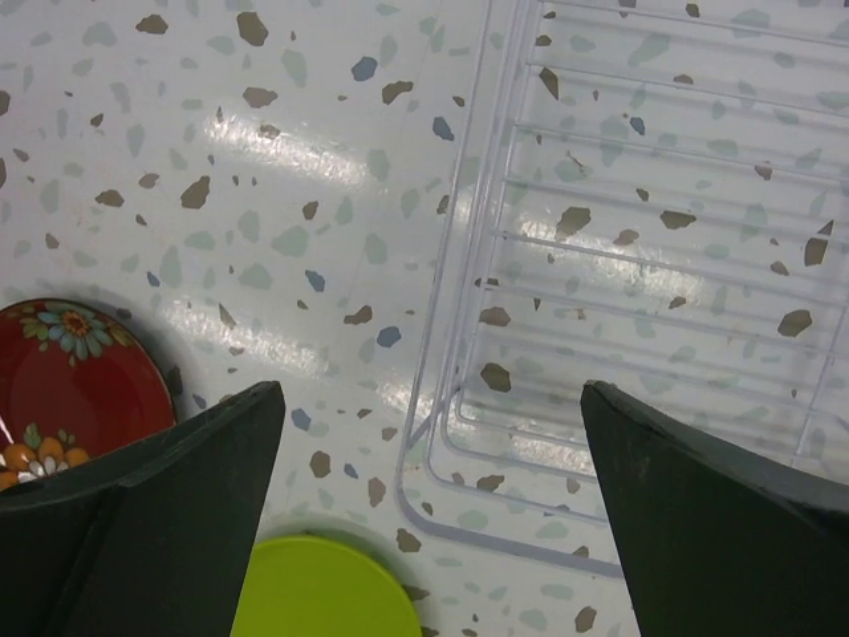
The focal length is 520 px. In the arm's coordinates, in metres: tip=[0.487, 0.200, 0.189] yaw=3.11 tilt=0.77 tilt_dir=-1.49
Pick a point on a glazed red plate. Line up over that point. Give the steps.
Glazed red plate: at (84, 392)
Spot straight below the gripper: (462, 323)
Offset right in the image ≈ -0.254 m
Offset up in the image ≈ -0.049 m
Image right, in the arm's axes = (cos(yaw), sin(yaw)) = (cos(3.11), sin(3.11)) = (-1.000, 0.032)
Image up, in the arm's axes = (-sin(yaw), cos(yaw)) = (-0.032, -1.000)
Move = offset right × image right + offset up × image up = -0.254 × (-1.000, 0.032) + (-0.049) × (-0.032, -1.000) = (0.256, 0.041) m
Target = tip + move = (0.487, 0.200) + (0.256, 0.041) = (0.743, 0.241) m
Length of the move = √(0.256² + 0.041²) = 0.259 m
Lined up to begin with (within 0.02 m)? 0.259 ≥ 0.02, so no
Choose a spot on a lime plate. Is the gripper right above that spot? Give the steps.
Lime plate: at (311, 587)
Spot straight below the gripper: (462, 323)
Offset right in the image ≈ -0.102 m
Offset up in the image ≈ -0.183 m
Image right, in the arm's axes = (cos(yaw), sin(yaw)) = (cos(3.11), sin(3.11)) = (-1.000, 0.032)
Image up, in the arm's axes = (-sin(yaw), cos(yaw)) = (-0.032, -1.000)
Move = offset right × image right + offset up × image up = -0.102 × (-1.000, 0.032) + (-0.183) × (-0.032, -1.000) = (0.108, 0.180) m
Target = tip + move = (0.487, 0.200) + (0.108, 0.180) = (0.595, 0.380) m
Length of the move = √(0.108² + 0.180²) = 0.210 m
Lined up (within 0.02 m)? 0.210 ≥ 0.02, so no
